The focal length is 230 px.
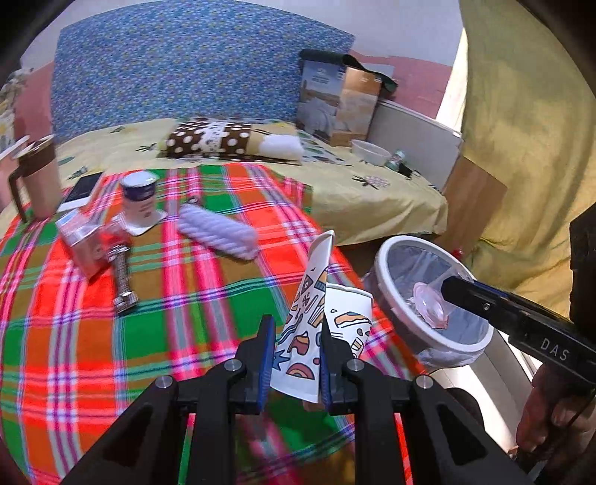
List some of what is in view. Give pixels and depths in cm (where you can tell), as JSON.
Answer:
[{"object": "white bowl", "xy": [369, 151]}, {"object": "flattened patterned paper cup", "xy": [317, 317], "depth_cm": 9.9}, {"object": "clear box", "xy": [88, 243]}, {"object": "lilac knitted roll", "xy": [218, 233], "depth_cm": 24.0}, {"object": "white-and-blue tub", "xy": [140, 202], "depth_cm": 22.6}, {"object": "brown-lidded mug", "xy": [37, 179]}]

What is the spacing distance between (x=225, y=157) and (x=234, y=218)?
1.666ft

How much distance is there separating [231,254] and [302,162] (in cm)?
68.3

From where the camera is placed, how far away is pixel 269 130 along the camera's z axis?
0.739 metres

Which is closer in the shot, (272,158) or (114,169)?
(114,169)

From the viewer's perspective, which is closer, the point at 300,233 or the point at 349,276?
the point at 349,276

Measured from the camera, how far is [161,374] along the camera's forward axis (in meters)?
0.142

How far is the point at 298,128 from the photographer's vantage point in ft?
4.322

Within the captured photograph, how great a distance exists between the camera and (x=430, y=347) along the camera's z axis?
0.233m

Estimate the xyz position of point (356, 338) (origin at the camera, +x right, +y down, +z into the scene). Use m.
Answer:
(0.036, 0.045, 0.128)

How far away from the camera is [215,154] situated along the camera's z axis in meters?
0.676

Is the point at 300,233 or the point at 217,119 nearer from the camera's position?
the point at 300,233

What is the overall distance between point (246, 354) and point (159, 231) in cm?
24.2

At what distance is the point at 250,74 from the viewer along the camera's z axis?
1.017 metres

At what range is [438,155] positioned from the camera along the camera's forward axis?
91.7 centimetres

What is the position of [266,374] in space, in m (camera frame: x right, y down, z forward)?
(-0.011, 0.043, 0.081)

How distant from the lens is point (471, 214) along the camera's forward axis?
0.846 m

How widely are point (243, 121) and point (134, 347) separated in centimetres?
135.1
